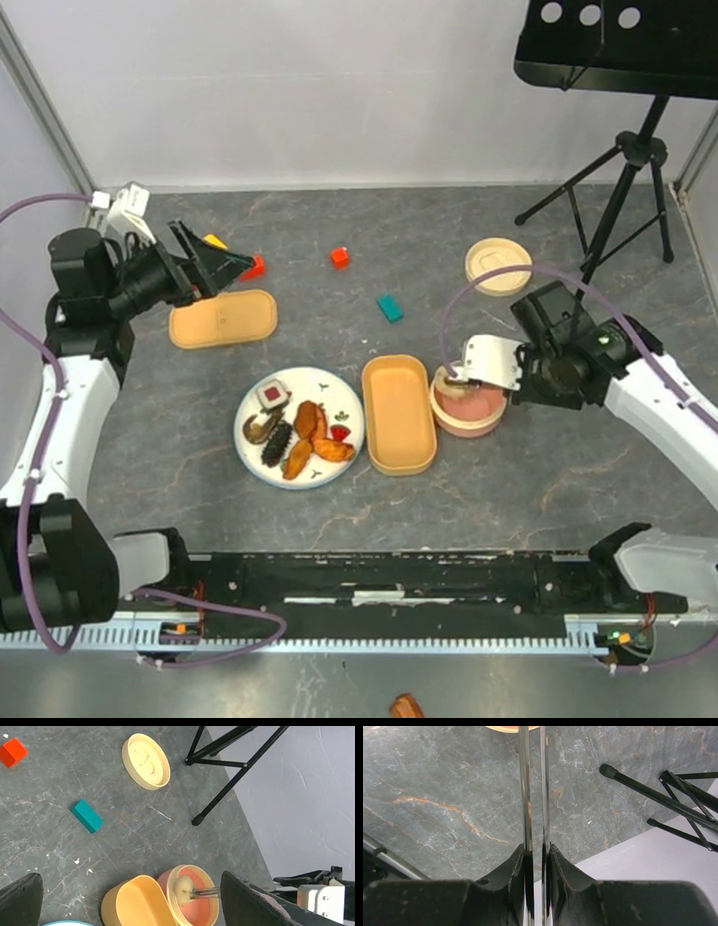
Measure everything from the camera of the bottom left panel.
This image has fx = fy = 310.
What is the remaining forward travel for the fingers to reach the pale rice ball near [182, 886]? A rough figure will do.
19 cm forward.
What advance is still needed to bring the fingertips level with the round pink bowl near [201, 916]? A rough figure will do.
The round pink bowl near [201, 916]: 16 cm.
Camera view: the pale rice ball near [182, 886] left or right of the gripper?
I'm going with right.
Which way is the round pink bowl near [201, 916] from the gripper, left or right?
For the round pink bowl near [201, 916], it's right.
